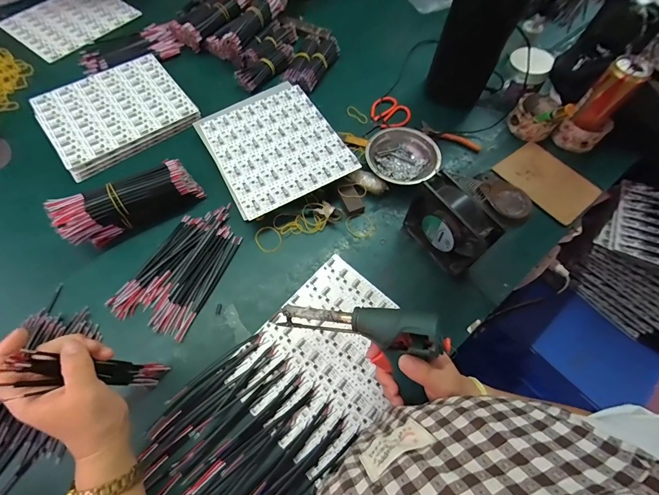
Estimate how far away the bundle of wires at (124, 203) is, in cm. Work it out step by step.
Edges: (55, 232), (198, 184)
Physical size ≈ 23.2 cm
Size in the image = √((198 - 55)² + (232 - 184)²) = 151 px
Focal length ≈ 310 px
Distance = focal length · physical size / size in the image = 310 · 23.2 / 151 = 47.6 cm
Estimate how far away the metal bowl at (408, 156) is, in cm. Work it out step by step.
Edges: (364, 155), (441, 155)
Physical size ≈ 13.8 cm
Size in the image = 441 - 364 = 77 px
Distance = focal length · physical size / size in the image = 310 · 13.8 / 77 = 55.6 cm
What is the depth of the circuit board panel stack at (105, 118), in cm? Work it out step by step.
Edges: (51, 145), (175, 82)
Physical size ≈ 26.9 cm
Size in the image = √((175 - 51)² + (145 - 82)²) = 139 px
Distance = focal length · physical size / size in the image = 310 · 26.9 / 139 = 60.0 cm
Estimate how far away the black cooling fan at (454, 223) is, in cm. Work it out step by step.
Edges: (422, 186), (485, 252)
Physical size ≈ 13.3 cm
Size in the image = √((485 - 422)² + (252 - 186)²) = 91 px
Distance = focal length · physical size / size in the image = 310 · 13.3 / 91 = 45.3 cm
